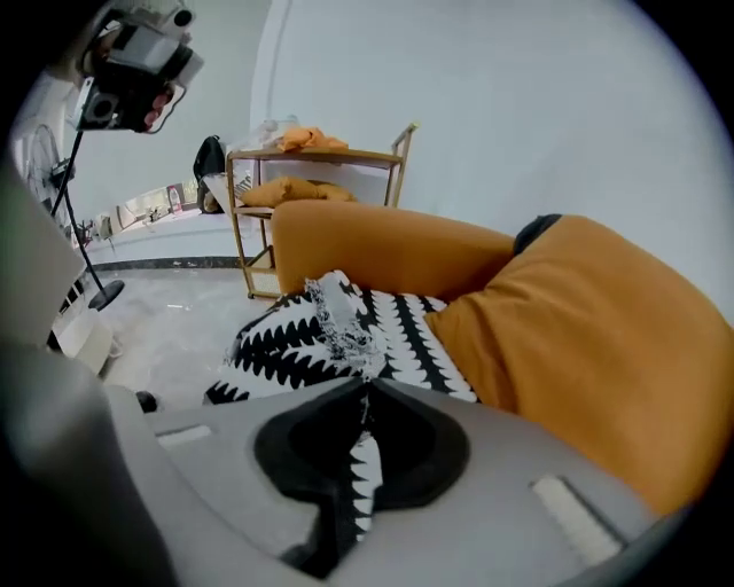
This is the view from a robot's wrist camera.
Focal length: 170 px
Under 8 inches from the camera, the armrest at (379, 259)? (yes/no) no
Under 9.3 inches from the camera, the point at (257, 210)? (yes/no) no
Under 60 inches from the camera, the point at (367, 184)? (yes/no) yes
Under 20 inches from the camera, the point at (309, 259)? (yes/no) yes
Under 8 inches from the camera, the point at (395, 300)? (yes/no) no
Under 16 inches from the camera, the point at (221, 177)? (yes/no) no
